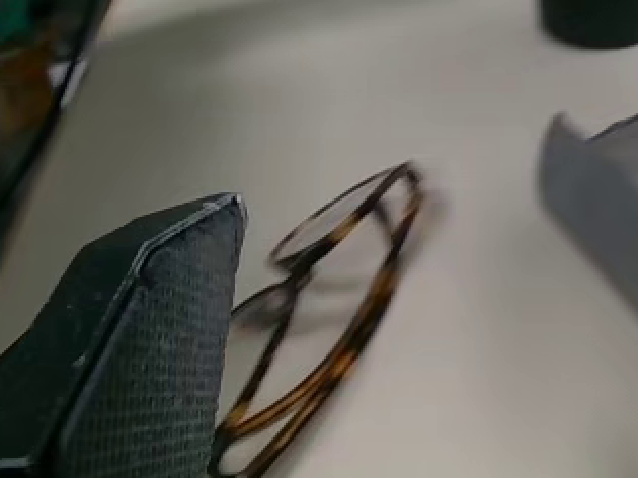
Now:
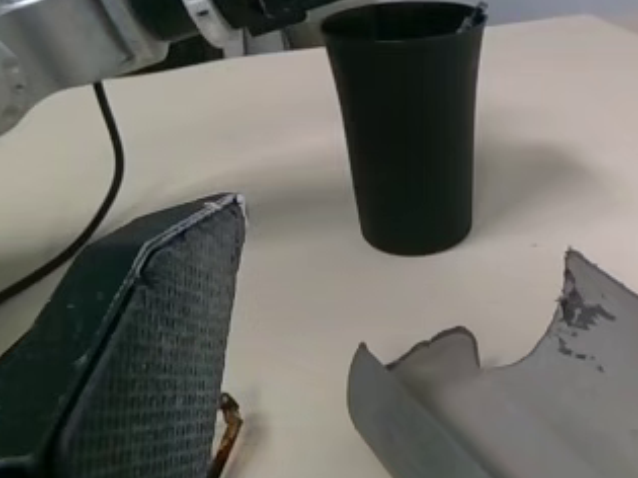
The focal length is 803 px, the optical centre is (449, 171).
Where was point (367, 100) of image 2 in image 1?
out of view
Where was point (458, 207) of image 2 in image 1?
out of view
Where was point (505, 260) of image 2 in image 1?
out of view
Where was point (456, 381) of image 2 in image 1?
out of view
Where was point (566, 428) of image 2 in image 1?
out of view
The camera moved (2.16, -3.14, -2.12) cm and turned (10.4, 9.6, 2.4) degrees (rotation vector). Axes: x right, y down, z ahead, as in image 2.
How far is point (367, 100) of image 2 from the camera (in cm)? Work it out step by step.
In image 1: out of view, so can't triangulate
Depth ≈ 37.0 cm
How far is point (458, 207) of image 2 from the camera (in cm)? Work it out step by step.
In image 1: out of view, so can't triangulate
Depth ≈ 40.2 cm
